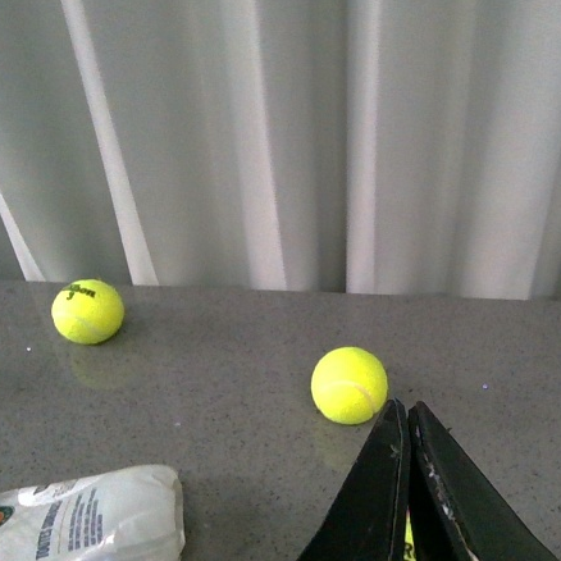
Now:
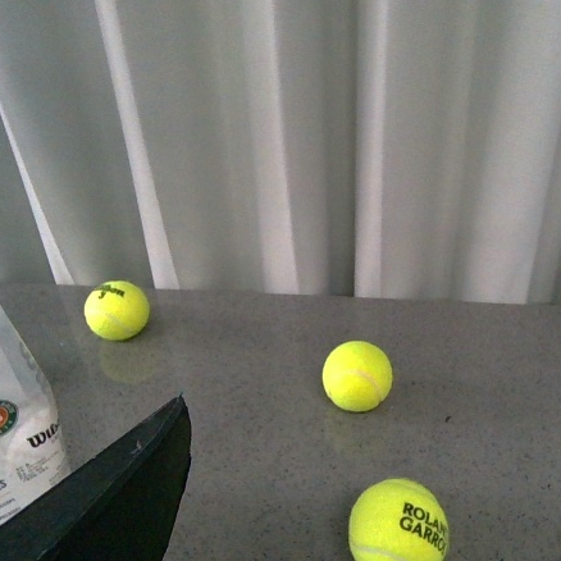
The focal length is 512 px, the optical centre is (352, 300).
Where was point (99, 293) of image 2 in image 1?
[67, 294]
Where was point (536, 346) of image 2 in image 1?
[540, 347]
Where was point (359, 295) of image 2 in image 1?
[351, 291]
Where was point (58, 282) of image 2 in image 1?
[27, 278]
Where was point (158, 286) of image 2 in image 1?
[135, 282]
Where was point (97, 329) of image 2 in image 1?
[67, 333]
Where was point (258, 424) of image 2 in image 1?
[241, 439]
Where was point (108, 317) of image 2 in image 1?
[77, 320]
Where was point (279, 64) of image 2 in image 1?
[261, 40]
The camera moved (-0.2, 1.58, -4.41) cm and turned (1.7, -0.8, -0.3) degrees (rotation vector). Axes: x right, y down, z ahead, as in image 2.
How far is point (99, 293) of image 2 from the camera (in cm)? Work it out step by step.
Same point in image 1: (67, 294)
Lens distortion: small
Without the rotation = (67, 294) rotated by (-1.7, 0.8, 0.3) degrees = (76, 308)
Parallax in x = 76 - 99 = -23 px
Pixels from centre = 76 - 352 = -276 px
Depth = (focal length * move right - pixels from centre * move ahead) / parallax = (512 * (-0.2) - (-276) * (-4.41)) / (-23) = (-102.4 - 1217.16) / (-23) = -1319.56 / (-23) = 57.4 cm
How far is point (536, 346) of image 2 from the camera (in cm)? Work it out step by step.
Same point in image 1: (540, 347)
Lens distortion: small
Without the rotation = (540, 347) rotated by (-1.7, 0.8, 0.3) degrees = (548, 364)
Parallax in y = 364 - 346 = 18 px
Pixels from centre = 364 - 300 = 64 px
Depth = (focal length * move down - pixels from centre * move ahead) / parallax = (512 * 1.58 - 64 * (-4.41)) / 18 = (808.96 - (-282.24)) / 18 = 1091.2 / 18 = 60.6 cm
